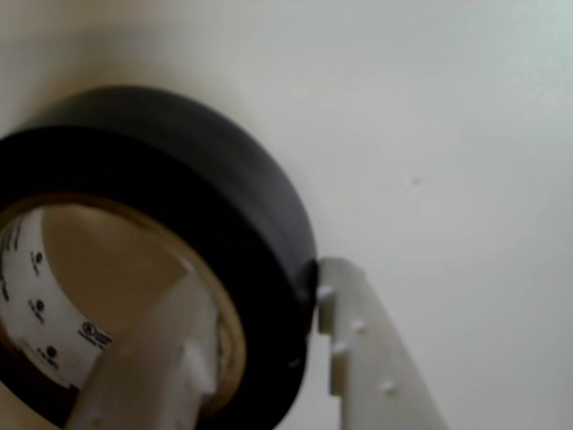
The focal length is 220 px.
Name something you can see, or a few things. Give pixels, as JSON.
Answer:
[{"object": "roll", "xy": [224, 187]}]

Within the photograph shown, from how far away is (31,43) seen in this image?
93mm

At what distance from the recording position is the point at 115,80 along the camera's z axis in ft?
0.317

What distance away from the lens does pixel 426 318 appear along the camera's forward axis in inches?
4.67
